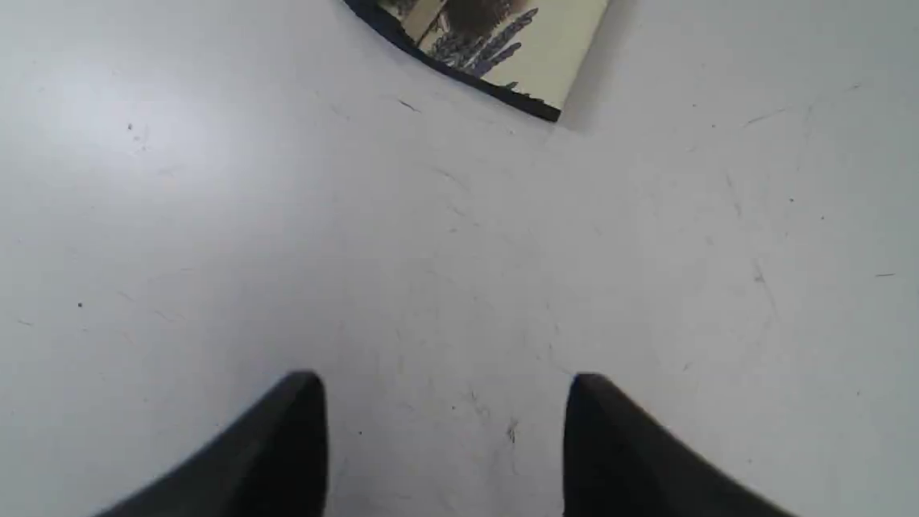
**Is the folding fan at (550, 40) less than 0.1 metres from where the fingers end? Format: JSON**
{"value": false}

